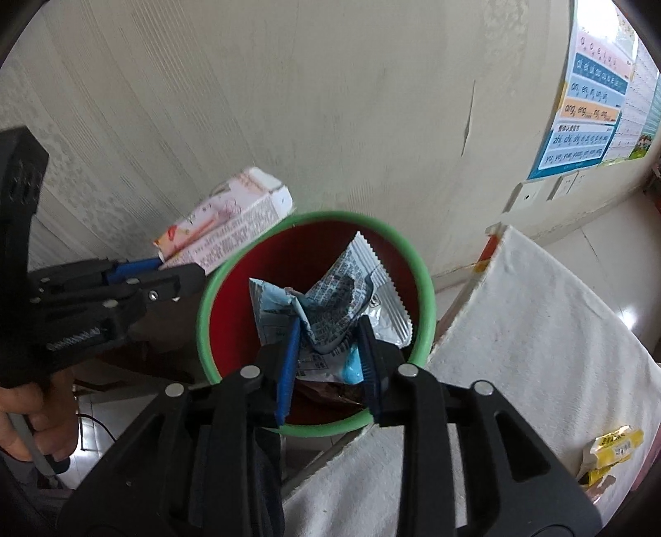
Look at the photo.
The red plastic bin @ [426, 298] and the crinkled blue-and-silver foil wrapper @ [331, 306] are 0.115 m apart.
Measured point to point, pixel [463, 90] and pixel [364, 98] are 0.120 m apart.
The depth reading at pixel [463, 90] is 0.205 m.
